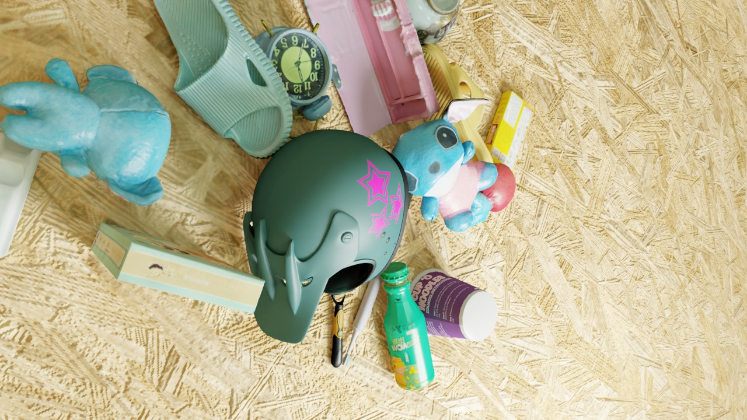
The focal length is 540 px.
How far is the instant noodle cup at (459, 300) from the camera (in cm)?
91.2
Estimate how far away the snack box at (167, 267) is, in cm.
60.2
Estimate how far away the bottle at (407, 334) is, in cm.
87.7
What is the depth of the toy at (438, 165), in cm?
85.1
